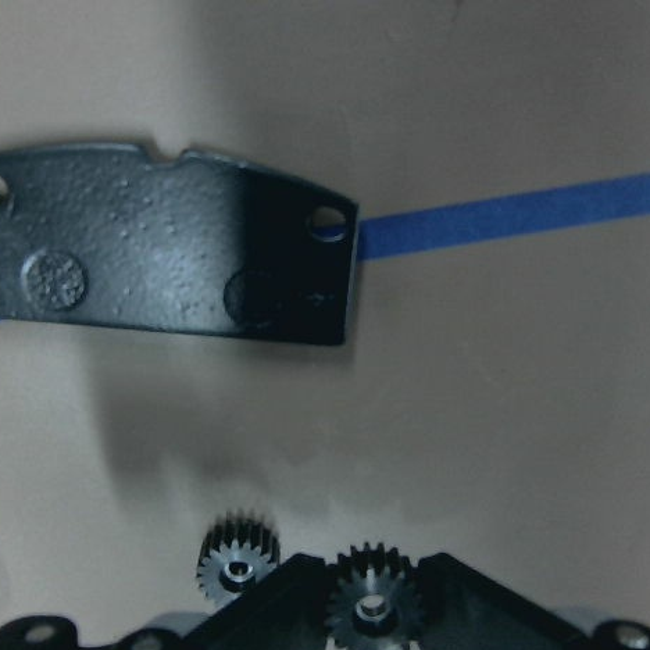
The gear located at <375, 611>: nearer than 5.1 centimetres to the end effector's fingertips?
Answer:
Yes
